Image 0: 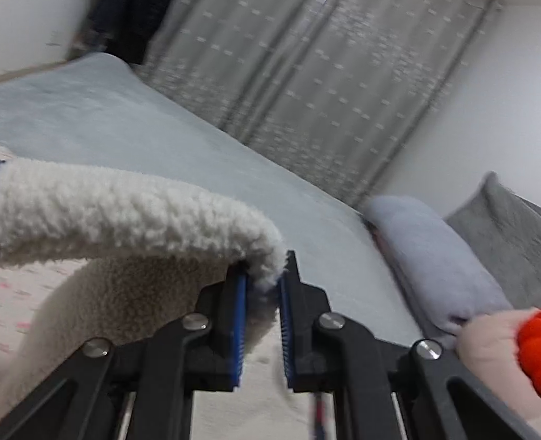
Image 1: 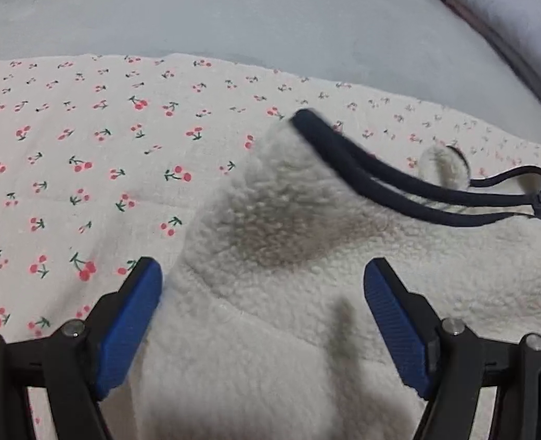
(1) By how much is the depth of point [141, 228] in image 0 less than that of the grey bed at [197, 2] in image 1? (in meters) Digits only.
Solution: 0.294
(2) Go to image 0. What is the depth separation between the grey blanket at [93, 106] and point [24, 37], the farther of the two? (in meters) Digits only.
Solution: 0.262
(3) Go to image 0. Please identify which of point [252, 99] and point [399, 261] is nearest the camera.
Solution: point [399, 261]
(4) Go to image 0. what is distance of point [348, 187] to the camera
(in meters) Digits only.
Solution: 2.431
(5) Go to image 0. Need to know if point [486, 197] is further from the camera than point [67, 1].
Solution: yep
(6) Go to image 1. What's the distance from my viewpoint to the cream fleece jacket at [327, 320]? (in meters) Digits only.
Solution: 0.142
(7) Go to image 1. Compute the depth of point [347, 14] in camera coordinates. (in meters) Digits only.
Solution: 0.469
